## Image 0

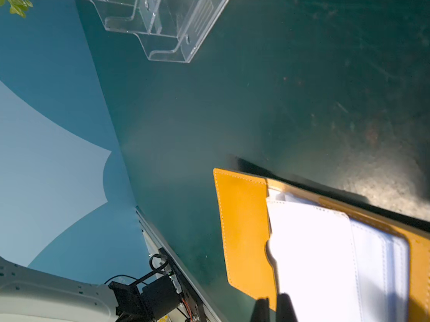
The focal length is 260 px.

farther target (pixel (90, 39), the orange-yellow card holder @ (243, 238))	pixel (90, 39)
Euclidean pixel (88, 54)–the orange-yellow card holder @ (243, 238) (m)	0.623
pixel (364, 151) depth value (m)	0.102
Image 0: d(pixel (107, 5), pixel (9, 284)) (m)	0.300
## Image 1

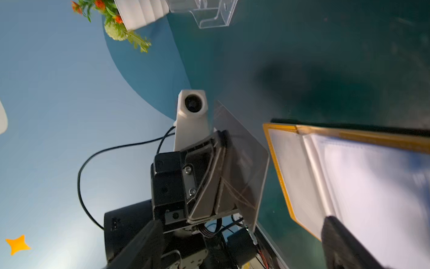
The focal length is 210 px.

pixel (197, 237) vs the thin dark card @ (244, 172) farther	pixel (197, 237)
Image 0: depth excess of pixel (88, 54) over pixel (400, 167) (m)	0.574
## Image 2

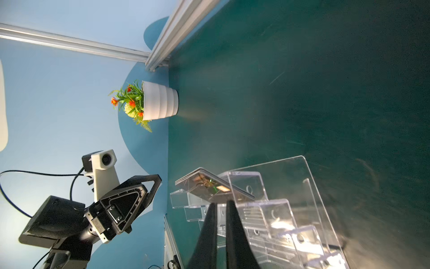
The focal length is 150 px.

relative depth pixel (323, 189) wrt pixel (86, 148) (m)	-0.456
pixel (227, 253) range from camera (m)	0.070
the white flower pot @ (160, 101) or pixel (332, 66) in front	pixel (332, 66)
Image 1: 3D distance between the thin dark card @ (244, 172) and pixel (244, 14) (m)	0.129
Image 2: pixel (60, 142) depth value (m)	0.562
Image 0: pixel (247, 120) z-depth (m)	0.175
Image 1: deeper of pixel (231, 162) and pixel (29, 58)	pixel (29, 58)
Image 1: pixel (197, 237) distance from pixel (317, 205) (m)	0.181
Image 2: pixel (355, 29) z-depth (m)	0.124
